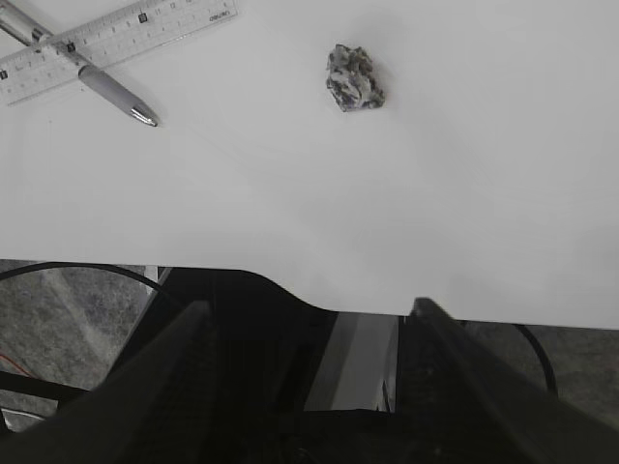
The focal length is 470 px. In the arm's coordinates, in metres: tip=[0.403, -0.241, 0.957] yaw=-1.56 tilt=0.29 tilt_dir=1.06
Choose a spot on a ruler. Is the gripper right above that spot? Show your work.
Ruler: pixel (147, 24)
Where the gripper would land: (372, 177)
Offset right in the image ~ -0.138 m
Offset up in the image ~ 0.086 m
Image right, in the arm's axes = (cos(yaw), sin(yaw)) = (cos(-1.56), sin(-1.56)) = (0.011, -1.000)
Image up, in the arm's axes = (-sin(yaw), cos(yaw)) = (1.000, 0.011)
Move = offset right * image right + offset up * image up = -0.138 * (0.011, -1.000) + 0.086 * (1.000, 0.011) = (0.084, 0.139) m
New position = tip + move = (0.403, -0.241) + (0.084, 0.139) = (0.487, -0.102) m
Length of the move = sqrt(0.084**2 + 0.139**2) = 0.162 m
Lined up (within 0.02 m)? 0.162 >= 0.02, so no
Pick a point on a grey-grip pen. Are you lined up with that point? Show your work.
Grey-grip pen: pixel (17, 24)
Where the gripper would land: (372, 177)
Offset right in the image ~ -0.226 m
Offset up in the image ~ 0.088 m
Image right, in the arm's axes = (cos(yaw), sin(yaw)) = (cos(-1.56), sin(-1.56)) = (0.011, -1.000)
Image up, in the arm's axes = (-sin(yaw), cos(yaw)) = (1.000, 0.011)
Move = offset right * image right + offset up * image up = -0.226 * (0.011, -1.000) + 0.088 * (1.000, 0.011) = (0.086, 0.227) m
New position = tip + move = (0.403, -0.241) + (0.086, 0.227) = (0.489, -0.014) m
Length of the move = sqrt(0.086**2 + 0.227**2) = 0.243 m
Lined up (within 0.02 m)? 0.243 >= 0.02, so no
